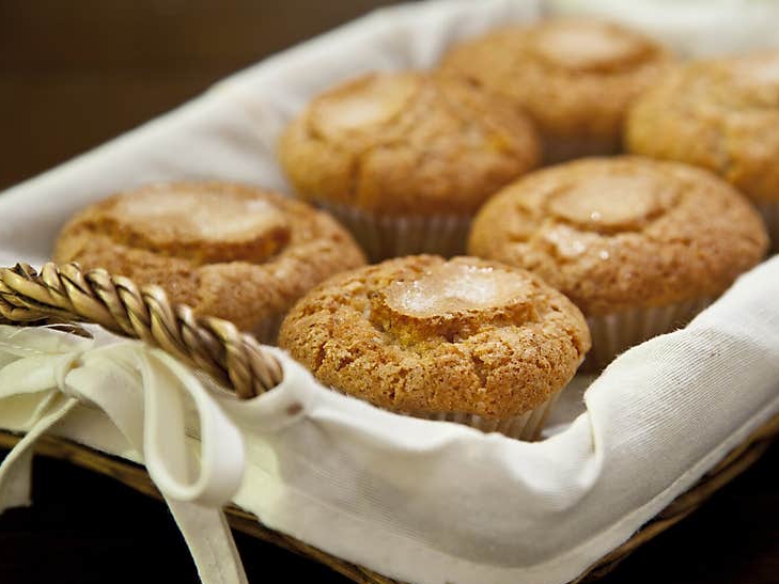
(1) Find the real distance, not the image one, between the white paper cupcake liner at [403, 232] and the muffin at [213, 247]. In cm, please. A rough figure will do. Reply in plain English.
Solution: Best guess: 7 cm.
(2) Depth to the muffin at [213, 247], please. In cm, please. A rough figure will do. Reply in plain English.
Solution: Around 41 cm.
(3) How long do you think the muffin at [213, 247] is, in cm? A rough figure will do. Reply in plain English.
Solution: Roughly 8 cm at its longest.
